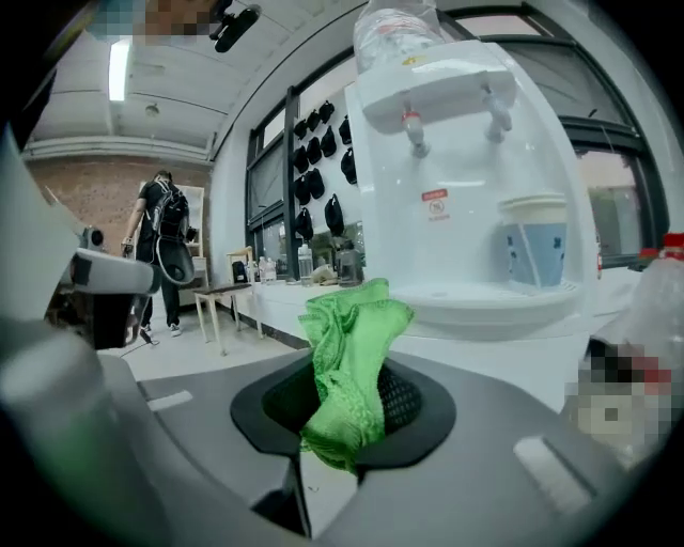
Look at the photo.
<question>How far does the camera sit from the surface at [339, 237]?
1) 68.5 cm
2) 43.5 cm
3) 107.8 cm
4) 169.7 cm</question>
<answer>3</answer>
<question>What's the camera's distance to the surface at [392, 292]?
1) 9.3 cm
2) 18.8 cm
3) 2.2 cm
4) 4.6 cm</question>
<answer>2</answer>
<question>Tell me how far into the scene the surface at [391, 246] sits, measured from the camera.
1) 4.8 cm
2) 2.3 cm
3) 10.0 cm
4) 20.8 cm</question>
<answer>4</answer>
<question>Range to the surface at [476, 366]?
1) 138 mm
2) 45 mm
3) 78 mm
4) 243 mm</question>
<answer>1</answer>
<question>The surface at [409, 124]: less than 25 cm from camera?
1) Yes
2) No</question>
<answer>1</answer>
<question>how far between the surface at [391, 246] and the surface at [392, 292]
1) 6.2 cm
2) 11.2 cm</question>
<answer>1</answer>
